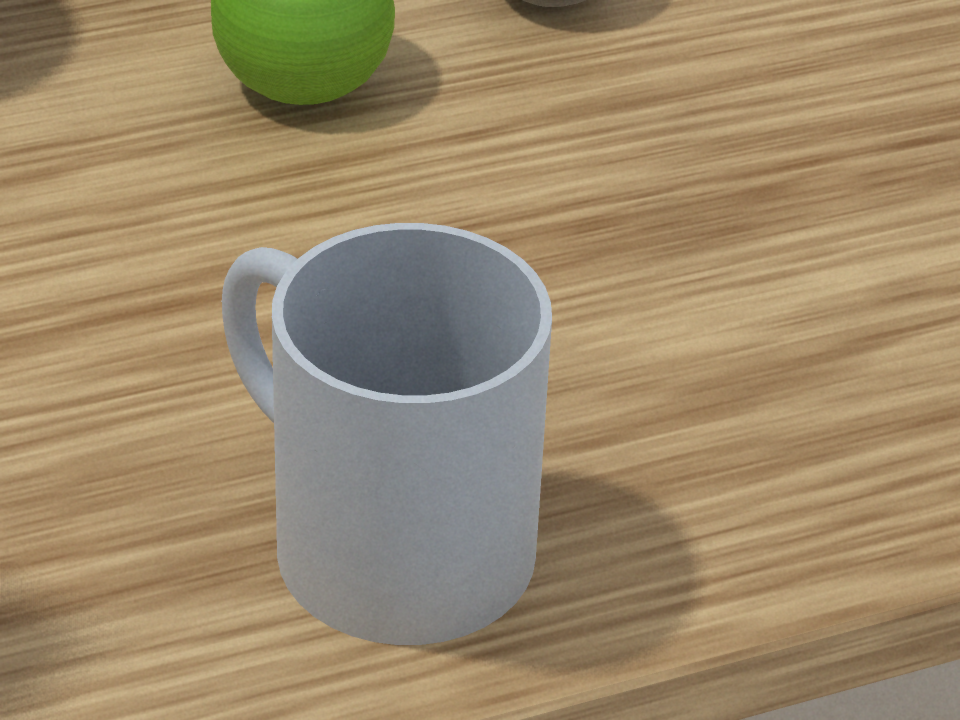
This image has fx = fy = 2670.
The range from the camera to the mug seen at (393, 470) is 70.4 centimeters.
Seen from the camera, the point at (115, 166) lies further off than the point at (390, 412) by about 21.9 centimeters.
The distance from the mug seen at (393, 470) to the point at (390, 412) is 2.1 centimeters.
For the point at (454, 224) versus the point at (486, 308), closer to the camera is the point at (486, 308).
